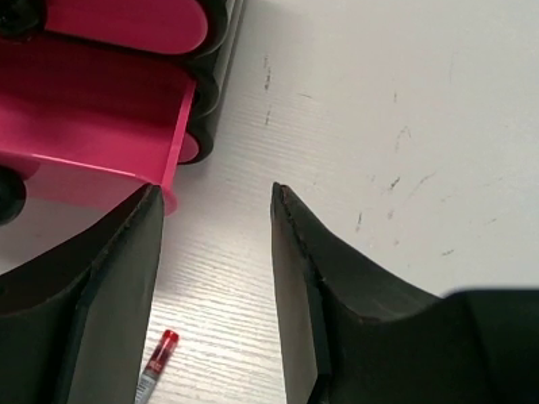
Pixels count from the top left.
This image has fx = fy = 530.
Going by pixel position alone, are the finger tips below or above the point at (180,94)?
The finger tips appear below the point at (180,94) in the picture.

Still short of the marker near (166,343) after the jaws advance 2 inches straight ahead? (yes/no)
No

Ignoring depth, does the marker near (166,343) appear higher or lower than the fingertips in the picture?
In the picture, the marker near (166,343) appears lower than the fingertips.

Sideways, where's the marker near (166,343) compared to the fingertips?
1.4 inches to the left, more or less.

